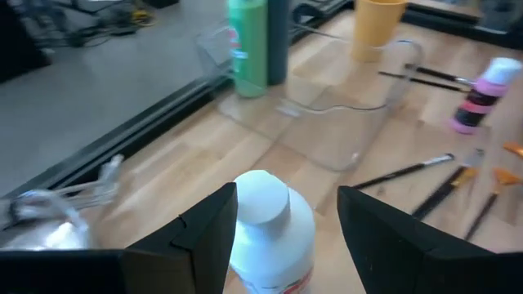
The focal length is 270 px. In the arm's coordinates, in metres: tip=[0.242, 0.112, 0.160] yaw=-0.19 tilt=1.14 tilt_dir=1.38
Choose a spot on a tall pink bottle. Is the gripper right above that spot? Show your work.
Tall pink bottle: at (489, 90)
Going straight down, the gripper lands at: (288, 195)
Gap right in the picture ~ 0.257 m
Gap up in the picture ~ 0.207 m
Picture right, in the arm's axes = (cos(yaw), sin(yaw)) = (cos(-0.19), sin(-0.19)) = (0.982, -0.189)
Picture up, in the arm's axes = (-sin(yaw), cos(yaw)) = (0.189, 0.982)
Move = gap right * picture right + gap up * picture up = 0.257 * (0.982, -0.189) + 0.207 * (0.189, 0.982) = (0.291, 0.155) m
Target = tip + move = (0.242, 0.112) + (0.291, 0.155) = (0.533, 0.267) m
Length of the move = sqrt(0.291**2 + 0.155**2) = 0.330 m
Lined up (within 0.02 m)? 0.330 >= 0.02, so no
